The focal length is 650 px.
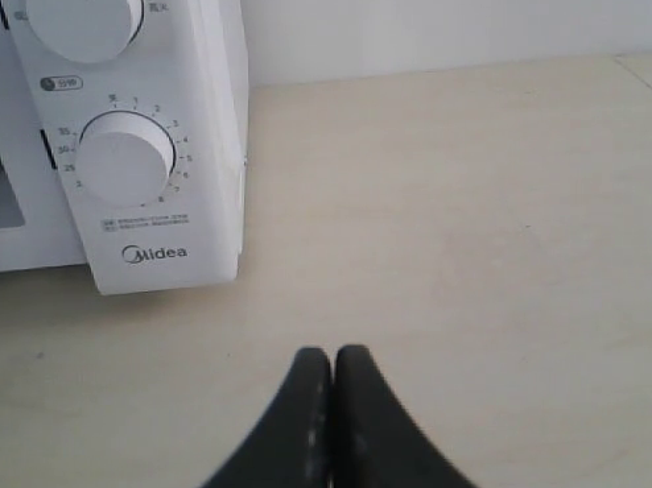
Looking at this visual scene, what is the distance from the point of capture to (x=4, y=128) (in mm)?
338

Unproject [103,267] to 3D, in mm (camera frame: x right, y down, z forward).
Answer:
(-125, 13, 369)

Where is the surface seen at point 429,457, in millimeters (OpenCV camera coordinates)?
(13, 26, 82)

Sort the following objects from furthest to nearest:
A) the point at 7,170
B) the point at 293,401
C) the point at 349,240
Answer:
the point at 349,240 → the point at 7,170 → the point at 293,401

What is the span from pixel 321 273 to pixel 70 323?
0.15 metres

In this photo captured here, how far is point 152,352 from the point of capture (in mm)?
371

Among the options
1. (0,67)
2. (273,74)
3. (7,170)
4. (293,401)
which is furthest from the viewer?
(273,74)

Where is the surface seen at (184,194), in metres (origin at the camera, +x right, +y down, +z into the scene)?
(-0.075, -0.026, 0.346)

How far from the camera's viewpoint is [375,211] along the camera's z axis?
0.47 metres

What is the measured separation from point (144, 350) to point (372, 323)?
13.1cm

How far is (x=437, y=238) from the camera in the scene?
439mm

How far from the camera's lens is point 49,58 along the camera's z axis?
0.30 m

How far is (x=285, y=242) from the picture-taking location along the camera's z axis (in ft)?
1.47

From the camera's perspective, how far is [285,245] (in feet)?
1.46

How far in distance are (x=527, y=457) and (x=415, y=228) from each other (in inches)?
7.28

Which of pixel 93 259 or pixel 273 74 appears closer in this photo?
pixel 93 259

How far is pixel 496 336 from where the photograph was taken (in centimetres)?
36.3

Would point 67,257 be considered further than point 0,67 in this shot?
Yes

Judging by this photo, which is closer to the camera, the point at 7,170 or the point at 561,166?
the point at 7,170

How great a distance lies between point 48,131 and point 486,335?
9.92 inches

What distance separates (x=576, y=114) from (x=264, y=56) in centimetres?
30.1

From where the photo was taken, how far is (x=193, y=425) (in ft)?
1.08

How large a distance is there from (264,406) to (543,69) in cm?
48.6
